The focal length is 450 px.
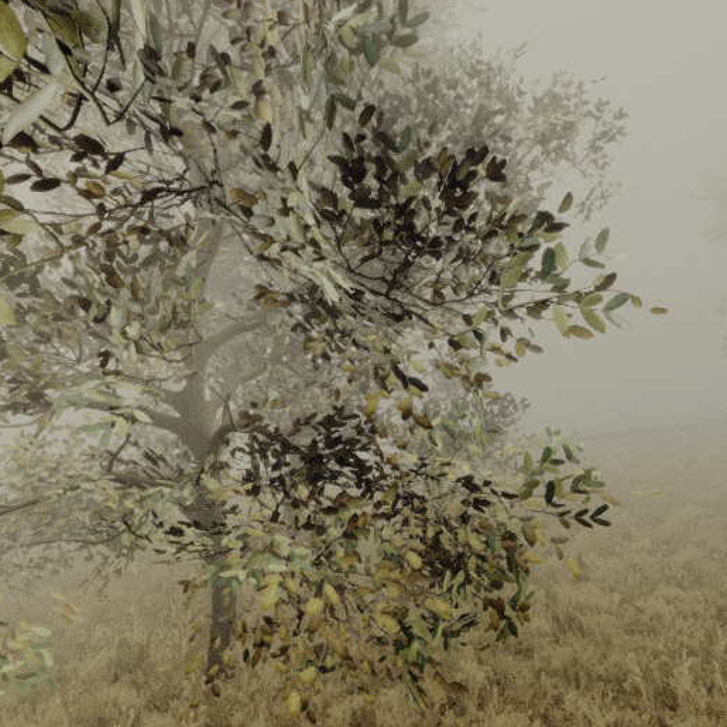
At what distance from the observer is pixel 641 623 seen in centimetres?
757

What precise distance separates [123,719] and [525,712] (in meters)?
4.94

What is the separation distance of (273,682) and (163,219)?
5630 millimetres

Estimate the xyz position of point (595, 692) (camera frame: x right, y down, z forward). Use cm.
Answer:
(264, 376, 568)

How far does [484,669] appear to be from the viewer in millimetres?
6401

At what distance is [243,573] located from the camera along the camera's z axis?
334cm

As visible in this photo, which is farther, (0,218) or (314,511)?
(314,511)

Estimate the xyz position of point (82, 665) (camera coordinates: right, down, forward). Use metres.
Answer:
(-4.14, 4.40, 6.71)

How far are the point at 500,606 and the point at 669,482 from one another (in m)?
18.6

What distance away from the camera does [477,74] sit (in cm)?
565

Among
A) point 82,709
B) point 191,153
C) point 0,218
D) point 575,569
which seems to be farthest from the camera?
point 82,709

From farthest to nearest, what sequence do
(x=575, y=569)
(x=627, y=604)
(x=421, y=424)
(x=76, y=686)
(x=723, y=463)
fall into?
(x=723, y=463)
(x=627, y=604)
(x=76, y=686)
(x=575, y=569)
(x=421, y=424)

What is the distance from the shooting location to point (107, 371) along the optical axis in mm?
3101

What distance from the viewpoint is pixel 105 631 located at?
803cm

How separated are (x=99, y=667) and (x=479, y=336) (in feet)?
24.8

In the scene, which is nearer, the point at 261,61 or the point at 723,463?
the point at 261,61

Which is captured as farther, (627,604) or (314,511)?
(627,604)

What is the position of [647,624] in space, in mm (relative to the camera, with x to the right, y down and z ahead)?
(4369, 4006, 7619)

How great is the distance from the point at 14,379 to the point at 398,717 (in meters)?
5.43

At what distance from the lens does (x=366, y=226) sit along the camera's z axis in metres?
2.81

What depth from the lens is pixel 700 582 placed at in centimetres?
917

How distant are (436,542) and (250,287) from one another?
859 centimetres

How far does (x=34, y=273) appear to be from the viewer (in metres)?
3.89
